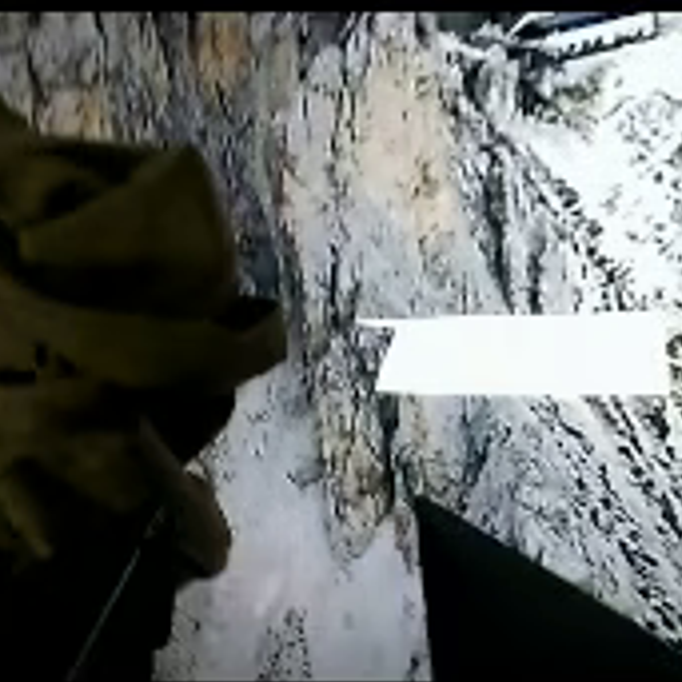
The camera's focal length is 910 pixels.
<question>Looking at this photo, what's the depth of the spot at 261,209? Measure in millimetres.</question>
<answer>About 404 millimeters.</answer>
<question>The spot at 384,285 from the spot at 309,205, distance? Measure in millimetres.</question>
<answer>Looks like 49 millimeters.</answer>
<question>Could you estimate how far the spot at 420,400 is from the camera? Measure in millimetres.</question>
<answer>375 millimeters, roughly.</answer>
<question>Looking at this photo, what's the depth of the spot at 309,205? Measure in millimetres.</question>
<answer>Approximately 390 millimeters.</answer>
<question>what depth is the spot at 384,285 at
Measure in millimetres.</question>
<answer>About 375 millimeters from the camera.</answer>
